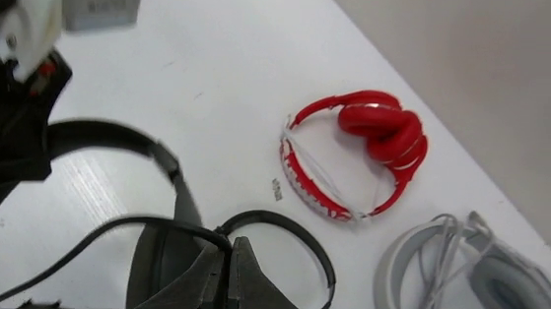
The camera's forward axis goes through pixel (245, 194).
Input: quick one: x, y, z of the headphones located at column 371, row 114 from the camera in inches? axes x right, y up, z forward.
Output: 6.5, 4.1, 19.9
